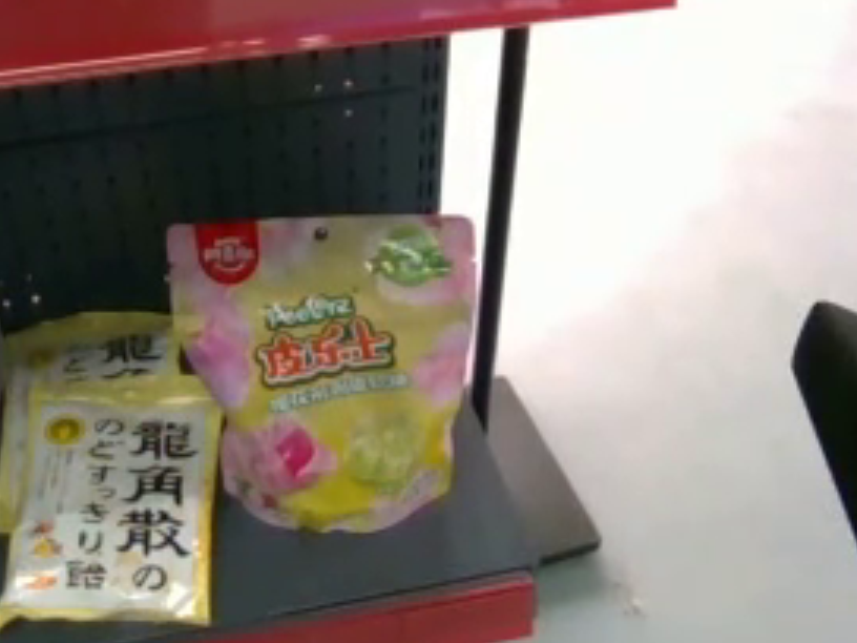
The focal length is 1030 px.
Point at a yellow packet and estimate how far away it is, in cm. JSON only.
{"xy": [111, 537], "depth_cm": 64.0}
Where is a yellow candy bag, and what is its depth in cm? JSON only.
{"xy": [322, 301], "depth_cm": 58.3}
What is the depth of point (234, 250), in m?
0.578
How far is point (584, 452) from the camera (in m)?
1.348
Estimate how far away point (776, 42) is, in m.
2.034
